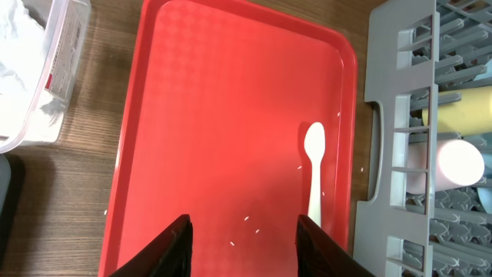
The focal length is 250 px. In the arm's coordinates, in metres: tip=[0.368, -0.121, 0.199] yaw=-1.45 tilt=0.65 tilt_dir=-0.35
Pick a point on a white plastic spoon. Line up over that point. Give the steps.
White plastic spoon: pixel (315, 146)
Where the gripper would land: (187, 186)
Gap right in the image ≈ 0.167 m
Gap up in the image ≈ 0.051 m
Image right, in the arm's axes = (cos(yaw), sin(yaw)) = (cos(-1.45), sin(-1.45)) = (0.121, -0.993)
Image up, in the arm's axes = (-sin(yaw), cos(yaw)) = (0.993, 0.121)
Move = gap right * image right + gap up * image up = 0.167 * (0.121, -0.993) + 0.051 * (0.993, 0.121) = (0.071, -0.160) m
New position = tip + move = (0.368, -0.121) + (0.071, -0.160) = (0.439, -0.281) m
Distance to move = sqrt(0.071^2 + (-0.160)^2) = 0.175 m
Lined up already (within 0.02 m)? 0.175 >= 0.02, so no
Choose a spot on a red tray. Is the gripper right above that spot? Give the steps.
Red tray: pixel (244, 72)
Where the gripper would land: (187, 186)
Gap right in the image ≈ 0.069 m
Gap up in the image ≈ 0.146 m
Image right, in the arm's axes = (cos(yaw), sin(yaw)) = (cos(-1.45), sin(-1.45)) = (0.121, -0.993)
Image up, in the arm's axes = (-sin(yaw), cos(yaw)) = (0.993, 0.121)
Move = gap right * image right + gap up * image up = 0.069 * (0.121, -0.993) + 0.146 * (0.993, 0.121) = (0.153, -0.051) m
New position = tip + move = (0.368, -0.121) + (0.153, -0.051) = (0.521, -0.172) m
Distance to move = sqrt(0.153^2 + (-0.051)^2) = 0.161 m
Lined up (within 0.02 m)? 0.161 >= 0.02, so no
